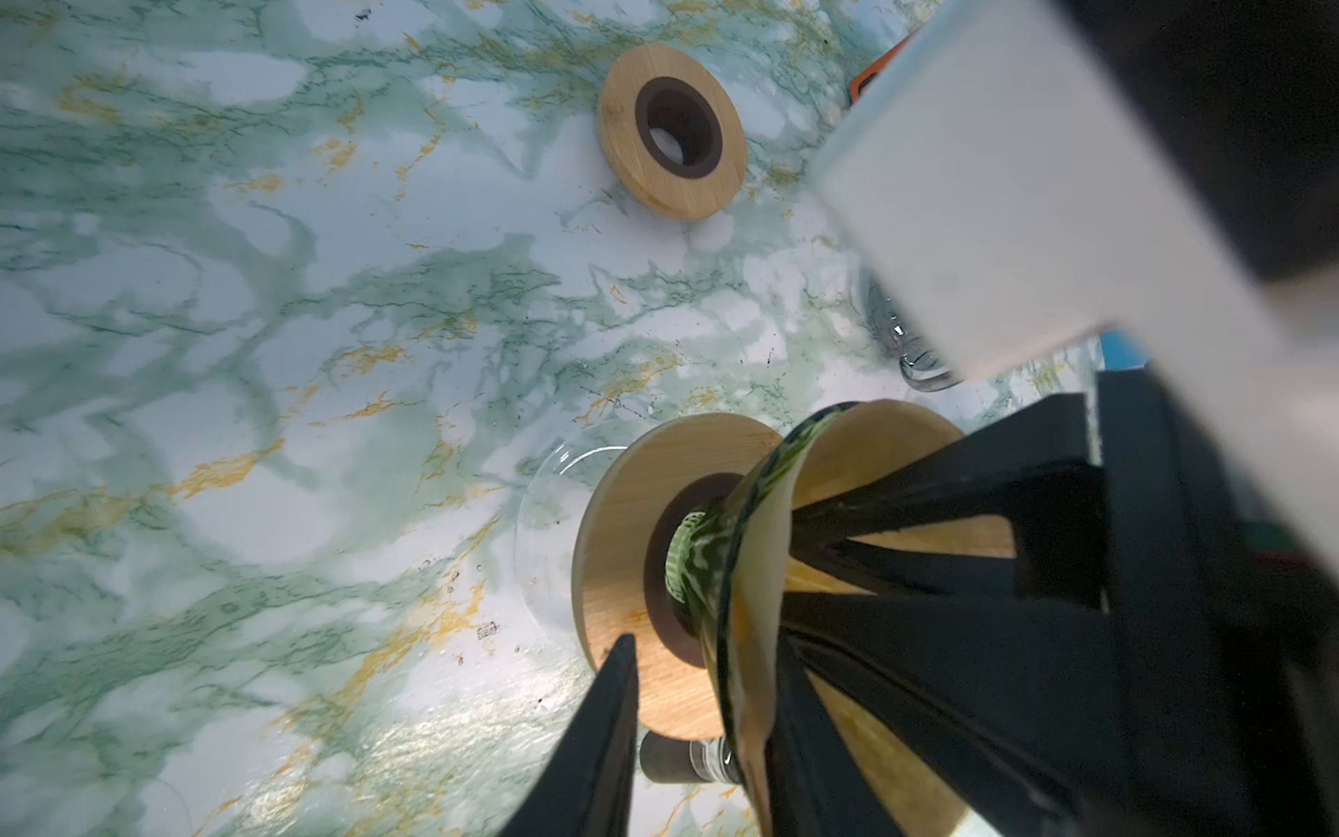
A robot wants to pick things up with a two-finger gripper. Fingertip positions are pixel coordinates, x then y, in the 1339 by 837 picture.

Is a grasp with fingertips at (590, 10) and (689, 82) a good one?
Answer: No

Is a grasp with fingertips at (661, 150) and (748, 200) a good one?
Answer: Yes

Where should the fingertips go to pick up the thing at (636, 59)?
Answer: [[591, 69], [665, 148]]

